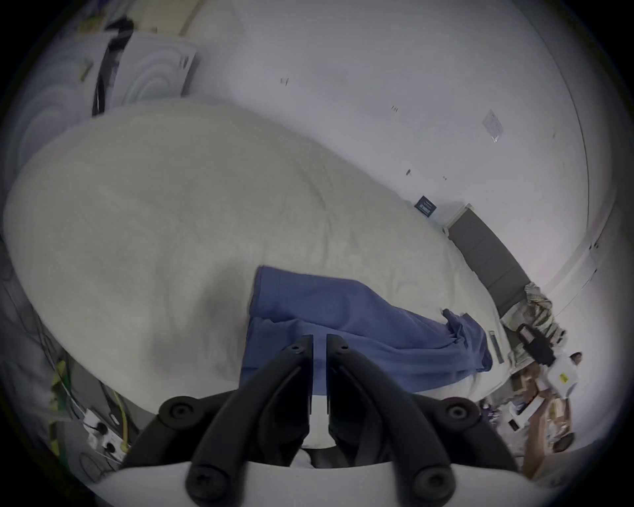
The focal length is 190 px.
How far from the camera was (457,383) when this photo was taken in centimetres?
27.0

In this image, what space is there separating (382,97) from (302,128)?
20.95 inches

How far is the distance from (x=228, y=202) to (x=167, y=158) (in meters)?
0.18

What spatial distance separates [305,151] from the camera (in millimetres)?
677

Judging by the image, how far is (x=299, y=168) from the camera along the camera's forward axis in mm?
508

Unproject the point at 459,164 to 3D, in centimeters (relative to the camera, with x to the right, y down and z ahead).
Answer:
(104.5, -65.6, 102.3)

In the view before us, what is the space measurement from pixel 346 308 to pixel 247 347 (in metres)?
0.13

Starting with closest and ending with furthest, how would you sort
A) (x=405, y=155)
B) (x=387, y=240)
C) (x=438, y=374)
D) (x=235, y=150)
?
(x=438, y=374), (x=235, y=150), (x=387, y=240), (x=405, y=155)

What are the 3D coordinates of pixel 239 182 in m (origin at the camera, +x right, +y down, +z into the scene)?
(-0.151, -0.138, 0.327)

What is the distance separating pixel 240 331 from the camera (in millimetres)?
175

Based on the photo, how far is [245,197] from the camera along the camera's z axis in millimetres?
309

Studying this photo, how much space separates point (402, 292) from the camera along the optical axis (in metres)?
0.38

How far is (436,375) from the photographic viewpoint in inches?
9.52

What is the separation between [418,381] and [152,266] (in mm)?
402

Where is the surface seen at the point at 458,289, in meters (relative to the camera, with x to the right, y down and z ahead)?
(0.544, 0.138, 0.587)

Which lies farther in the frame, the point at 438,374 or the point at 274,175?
the point at 274,175

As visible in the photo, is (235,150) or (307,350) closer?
(307,350)

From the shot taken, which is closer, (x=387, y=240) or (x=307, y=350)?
(x=307, y=350)

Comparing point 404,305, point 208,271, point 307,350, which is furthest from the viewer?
point 404,305

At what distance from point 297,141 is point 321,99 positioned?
43.5 cm

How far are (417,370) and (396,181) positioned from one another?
4.045 ft

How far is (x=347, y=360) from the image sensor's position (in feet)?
0.24

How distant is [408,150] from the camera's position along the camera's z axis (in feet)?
3.35
